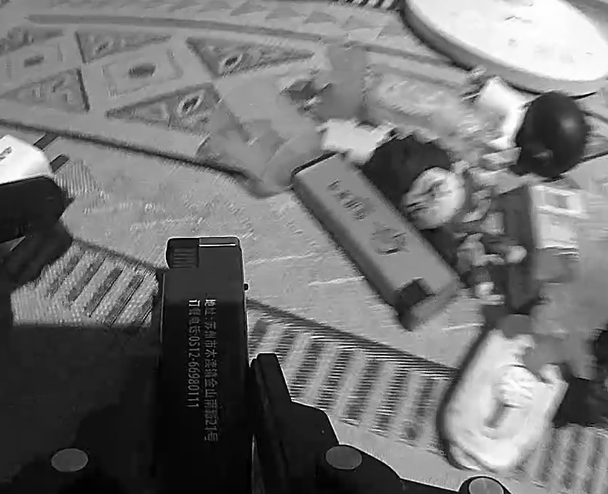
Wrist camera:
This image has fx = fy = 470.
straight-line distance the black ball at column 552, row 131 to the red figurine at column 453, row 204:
8 cm
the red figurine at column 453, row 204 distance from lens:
17 cm
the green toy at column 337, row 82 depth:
21 cm
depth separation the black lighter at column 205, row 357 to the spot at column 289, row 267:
6 cm
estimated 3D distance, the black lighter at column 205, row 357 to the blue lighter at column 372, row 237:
8 cm
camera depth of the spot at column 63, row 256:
18 cm
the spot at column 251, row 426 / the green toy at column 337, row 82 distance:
16 cm
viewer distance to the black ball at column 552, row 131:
19 cm
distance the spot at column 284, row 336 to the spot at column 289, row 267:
3 cm
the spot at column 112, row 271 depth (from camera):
18 cm
